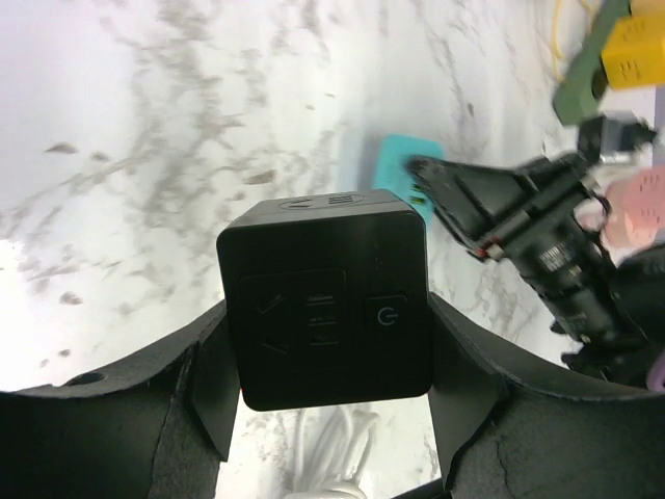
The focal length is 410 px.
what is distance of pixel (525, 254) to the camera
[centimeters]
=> Pixel (525, 254) sits 31 centimeters from the camera.
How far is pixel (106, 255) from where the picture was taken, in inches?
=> The depth of pixel (106, 255) is 10 inches.
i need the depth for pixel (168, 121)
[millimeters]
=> Pixel (168, 121) appears at a camera distance of 273 millimeters.
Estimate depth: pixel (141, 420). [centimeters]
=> The distance between the lens and pixel (141, 420) is 7 centimeters.
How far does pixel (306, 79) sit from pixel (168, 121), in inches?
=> A straight line from pixel (168, 121) to pixel (306, 79) would be 4 inches long.
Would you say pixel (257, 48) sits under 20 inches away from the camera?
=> Yes.
